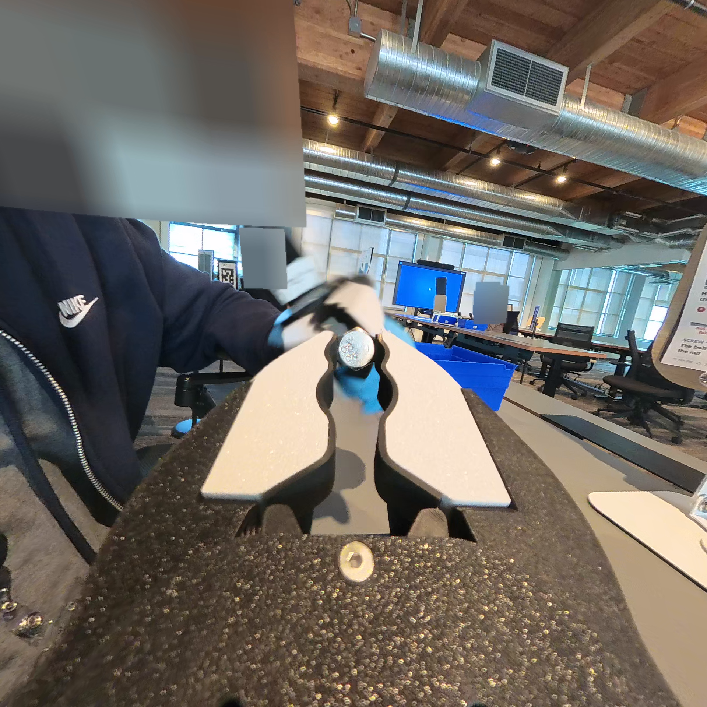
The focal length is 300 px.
Input: Estimate the distance from the camera to the spot at pixel column 551, row 13. I need it in centimeters. No need to be exact. Tell me briefly.
Output: Around 235 centimetres.
Input: Relative to the camera, is the spot at pixel column 668, row 495 nearer than the spot at pixel column 10, row 253?
Output: no
Input: Out of the spot at pixel column 159, row 535 and the spot at pixel column 488, row 100, which one is the farther away? Tell me briefly.
Output: the spot at pixel column 488, row 100
Input: What distance separates the spot at pixel column 14, row 459 from the camera (centimeters)? No need to be exact. Tell me briefly.
Output: Around 20 centimetres.
Input: Estimate how far from the lens the spot at pixel column 263, row 621 is. I need it in centimeters. No need to be exact. Tell me briefly.
Output: 4 centimetres from the camera.
